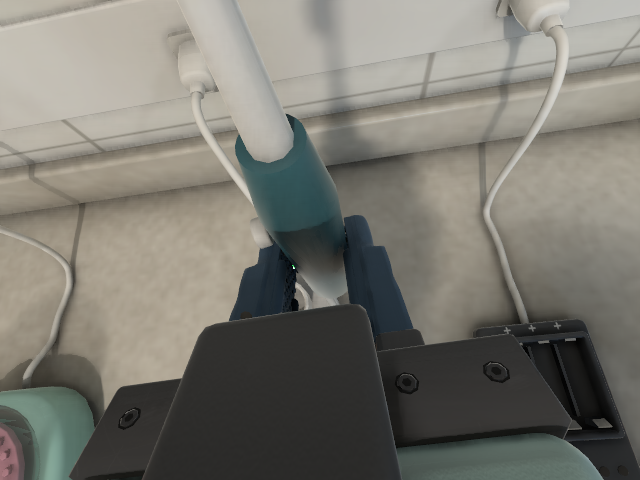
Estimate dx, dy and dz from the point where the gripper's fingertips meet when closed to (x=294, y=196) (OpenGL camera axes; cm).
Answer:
(-0.6, 1.4, 7.7)

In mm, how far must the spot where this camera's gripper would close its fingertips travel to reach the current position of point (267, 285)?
49

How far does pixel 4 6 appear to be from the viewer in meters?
0.177

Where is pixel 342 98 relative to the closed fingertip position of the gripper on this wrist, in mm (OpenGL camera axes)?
(20, 122, -104)

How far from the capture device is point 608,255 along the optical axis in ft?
0.854

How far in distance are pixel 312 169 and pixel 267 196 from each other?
0.54 inches

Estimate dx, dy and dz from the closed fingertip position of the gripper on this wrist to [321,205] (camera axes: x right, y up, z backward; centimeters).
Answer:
(0.1, 1.3, 6.7)

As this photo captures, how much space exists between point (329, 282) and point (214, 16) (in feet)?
0.420

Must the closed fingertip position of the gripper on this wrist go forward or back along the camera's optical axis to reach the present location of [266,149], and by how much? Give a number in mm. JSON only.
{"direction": "back", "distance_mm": 89}

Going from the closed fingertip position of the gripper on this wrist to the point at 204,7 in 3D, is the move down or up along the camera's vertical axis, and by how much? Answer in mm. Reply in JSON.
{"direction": "up", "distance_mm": 35}

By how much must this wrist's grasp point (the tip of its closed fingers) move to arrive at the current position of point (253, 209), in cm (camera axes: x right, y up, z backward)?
(-6.8, 3.4, -16.3)

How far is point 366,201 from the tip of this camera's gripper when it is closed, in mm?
162

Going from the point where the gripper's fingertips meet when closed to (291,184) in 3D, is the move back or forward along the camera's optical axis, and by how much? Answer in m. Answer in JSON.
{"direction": "back", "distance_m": 0.081}

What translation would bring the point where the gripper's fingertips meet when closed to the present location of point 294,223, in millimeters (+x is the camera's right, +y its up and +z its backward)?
(-7, 8, 67)

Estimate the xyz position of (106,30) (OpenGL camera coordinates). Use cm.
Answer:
(-13.1, 12.9, -19.1)

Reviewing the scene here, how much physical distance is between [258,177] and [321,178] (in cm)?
1.9

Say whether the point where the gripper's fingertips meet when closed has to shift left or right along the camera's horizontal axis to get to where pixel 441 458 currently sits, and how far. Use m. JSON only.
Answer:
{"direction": "right", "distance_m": 0.021}

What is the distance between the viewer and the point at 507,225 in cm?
28.0

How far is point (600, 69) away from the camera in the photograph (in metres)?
0.254

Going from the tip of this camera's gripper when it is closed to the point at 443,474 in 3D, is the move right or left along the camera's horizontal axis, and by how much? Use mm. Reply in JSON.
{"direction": "right", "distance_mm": 20}
